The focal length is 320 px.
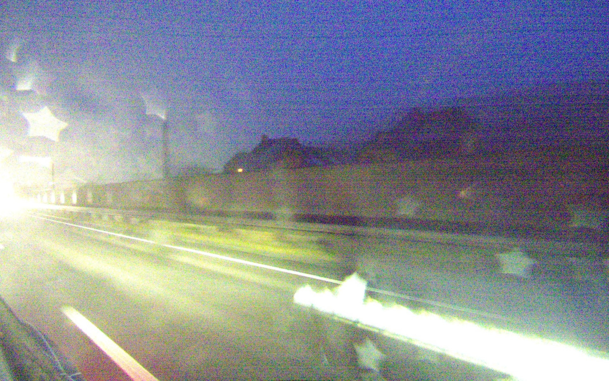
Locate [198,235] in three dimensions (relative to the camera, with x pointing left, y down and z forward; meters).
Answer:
(3.31, 1.46, 10.28)

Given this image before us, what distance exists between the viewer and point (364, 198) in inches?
293

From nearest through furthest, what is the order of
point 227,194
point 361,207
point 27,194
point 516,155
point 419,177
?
point 516,155
point 419,177
point 361,207
point 227,194
point 27,194

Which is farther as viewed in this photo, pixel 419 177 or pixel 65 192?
pixel 65 192

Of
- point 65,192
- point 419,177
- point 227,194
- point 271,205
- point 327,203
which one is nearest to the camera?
point 419,177

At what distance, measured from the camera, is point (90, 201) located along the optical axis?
21707mm

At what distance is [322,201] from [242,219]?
2.32 meters

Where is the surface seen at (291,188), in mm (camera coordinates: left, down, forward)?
(238, -39, 9003)

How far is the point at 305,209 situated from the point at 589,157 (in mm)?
5772

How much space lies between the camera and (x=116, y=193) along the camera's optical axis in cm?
1840

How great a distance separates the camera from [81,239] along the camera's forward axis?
427 inches

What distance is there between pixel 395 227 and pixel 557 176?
2932 millimetres

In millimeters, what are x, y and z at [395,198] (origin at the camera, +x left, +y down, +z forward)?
(-2095, 194, 6938)

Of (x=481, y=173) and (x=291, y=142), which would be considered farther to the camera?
(x=291, y=142)

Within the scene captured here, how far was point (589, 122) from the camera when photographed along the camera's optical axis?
4863 millimetres

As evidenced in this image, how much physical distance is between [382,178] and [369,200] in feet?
1.88

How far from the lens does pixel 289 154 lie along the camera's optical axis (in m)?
56.6

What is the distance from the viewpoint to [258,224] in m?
8.39

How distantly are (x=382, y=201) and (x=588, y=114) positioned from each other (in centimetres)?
369

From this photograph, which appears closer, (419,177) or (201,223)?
(419,177)

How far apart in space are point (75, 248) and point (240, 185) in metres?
4.94

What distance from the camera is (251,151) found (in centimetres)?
6124

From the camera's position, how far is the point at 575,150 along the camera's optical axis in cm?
494
